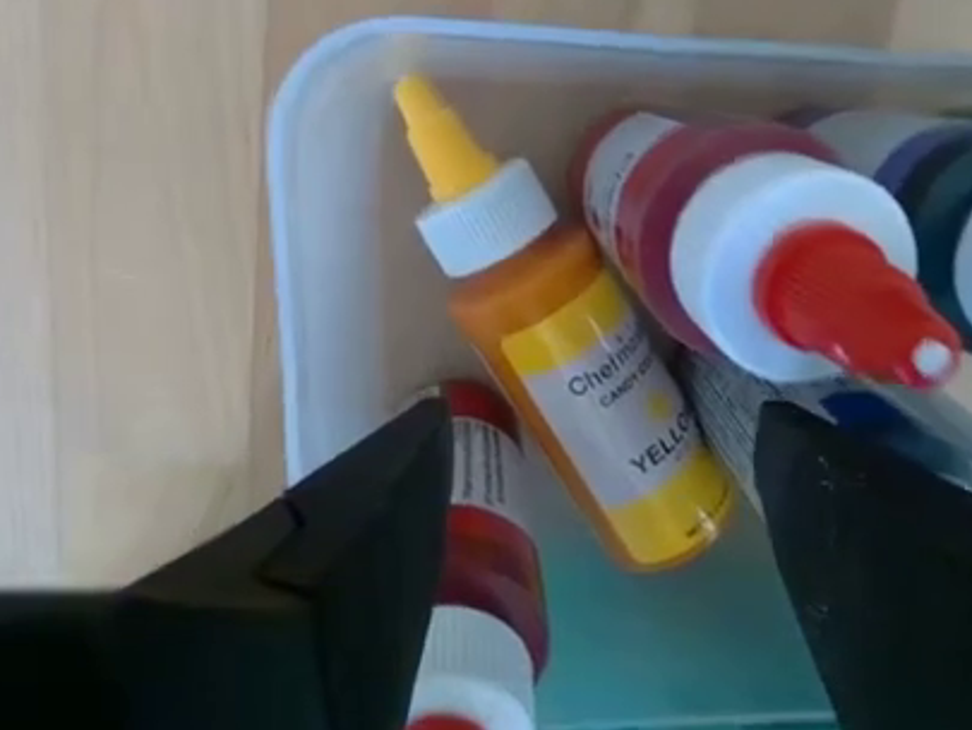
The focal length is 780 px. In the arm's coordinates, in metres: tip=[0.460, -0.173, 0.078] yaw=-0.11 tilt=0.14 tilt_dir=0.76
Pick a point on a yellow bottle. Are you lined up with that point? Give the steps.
Yellow bottle: at (579, 395)
Spot straight below the gripper: (569, 330)
Error right in the picture ≈ 0.003 m
Error up in the picture ≈ -0.015 m
Picture right, in the arm's axes = (cos(yaw), sin(yaw)) = (cos(-0.11), sin(-0.11)) = (0.994, -0.110)
Picture up, in the arm's axes = (-sin(yaw), cos(yaw)) = (0.110, 0.994)
Move = error right × picture right + error up × picture up = 0.003 × (0.994, -0.110) + (-0.015) × (0.110, 0.994) = (0.001, -0.015) m
Target = tip + move = (0.460, -0.173) + (0.001, -0.015) = (0.461, -0.188) m
Distance to move = √(0.001² + (-0.015)²) = 0.015 m
Lined up (within 0.02 m)? 0.015 < 0.02, so yes
